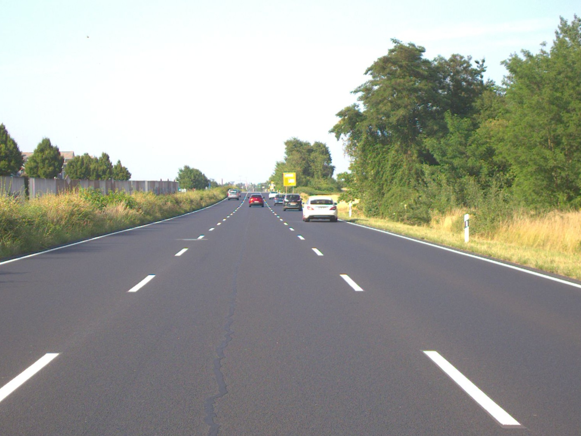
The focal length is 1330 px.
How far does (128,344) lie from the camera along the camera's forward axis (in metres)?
13.2

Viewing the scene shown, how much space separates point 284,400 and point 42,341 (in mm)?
4735

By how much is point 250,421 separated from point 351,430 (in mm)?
710

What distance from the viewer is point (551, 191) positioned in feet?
225

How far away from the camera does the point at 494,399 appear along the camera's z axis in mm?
9849

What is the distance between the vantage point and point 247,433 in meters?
8.40

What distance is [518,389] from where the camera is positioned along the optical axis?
34.6 ft

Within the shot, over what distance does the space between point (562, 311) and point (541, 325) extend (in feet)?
5.65

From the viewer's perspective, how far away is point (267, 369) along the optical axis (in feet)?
37.7

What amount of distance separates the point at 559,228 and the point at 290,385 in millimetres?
39287

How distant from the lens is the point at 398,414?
364 inches

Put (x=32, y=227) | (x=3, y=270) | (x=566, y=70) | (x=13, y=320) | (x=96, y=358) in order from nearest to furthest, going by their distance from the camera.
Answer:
(x=96, y=358) < (x=13, y=320) < (x=3, y=270) < (x=32, y=227) < (x=566, y=70)

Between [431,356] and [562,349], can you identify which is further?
[562,349]

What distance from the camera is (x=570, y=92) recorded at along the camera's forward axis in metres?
66.9

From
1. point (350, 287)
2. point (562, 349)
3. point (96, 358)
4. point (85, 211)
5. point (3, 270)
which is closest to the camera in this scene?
point (96, 358)

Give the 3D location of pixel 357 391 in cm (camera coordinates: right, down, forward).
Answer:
(51, 131, 1009)

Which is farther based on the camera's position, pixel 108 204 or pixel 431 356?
pixel 108 204

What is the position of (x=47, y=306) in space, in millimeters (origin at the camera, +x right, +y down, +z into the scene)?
(-3200, 1154, 17436)

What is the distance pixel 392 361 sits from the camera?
480 inches

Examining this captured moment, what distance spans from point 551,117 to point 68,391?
60.1m

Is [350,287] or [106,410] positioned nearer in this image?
[106,410]

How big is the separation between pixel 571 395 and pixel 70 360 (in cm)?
451

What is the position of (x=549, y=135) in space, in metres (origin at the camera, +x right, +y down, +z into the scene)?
(13.18, -4.17, 67.89)
